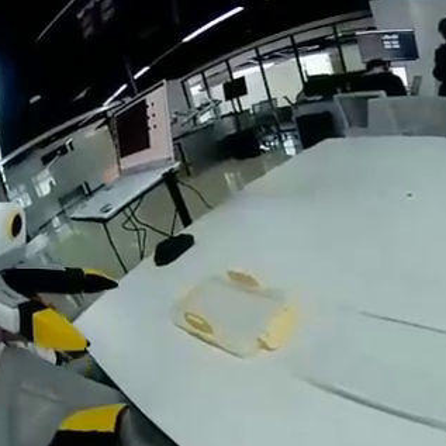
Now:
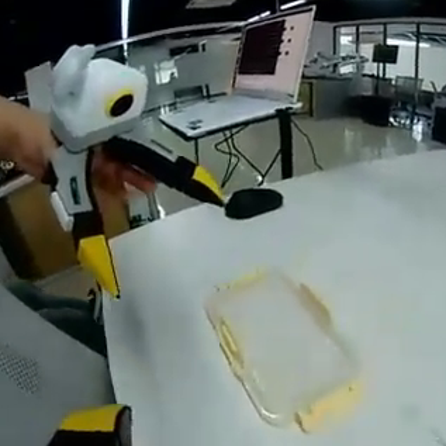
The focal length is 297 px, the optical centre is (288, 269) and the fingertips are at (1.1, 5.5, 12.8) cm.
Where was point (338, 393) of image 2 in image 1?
[279, 315]
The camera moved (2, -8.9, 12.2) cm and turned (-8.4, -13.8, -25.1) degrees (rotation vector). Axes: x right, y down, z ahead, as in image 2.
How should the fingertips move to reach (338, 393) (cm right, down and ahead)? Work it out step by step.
In image 1: (279, 315)
Lens distortion: too large to triangulate
Depth ~ 24.6 cm
Right of the camera ~ 4.4 cm
Down from the camera ~ 11.1 cm
Offset = (right, down, depth) - fingertips = (4.4, 11.1, 24.6) - (1.1, 5.5, 12.8) = (3.3, 5.6, 11.8) cm
Between the fingers? no
